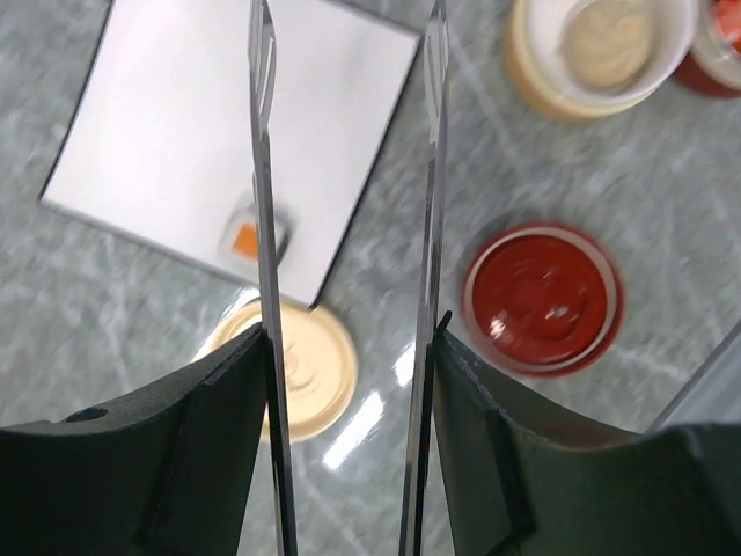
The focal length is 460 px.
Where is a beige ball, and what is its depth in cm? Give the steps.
Pixel: (608, 37)
Edge pixels: (563, 44), (652, 44)
Size in pixels = 652 - 563 = 89 px
Real size ~ 5.8 cm
Distance = focal length * real size / size in pixels = 460 * 5.8 / 89 = 30.0 cm
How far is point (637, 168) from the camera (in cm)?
35.9
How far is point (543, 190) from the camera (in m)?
0.36
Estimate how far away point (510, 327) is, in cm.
35.1
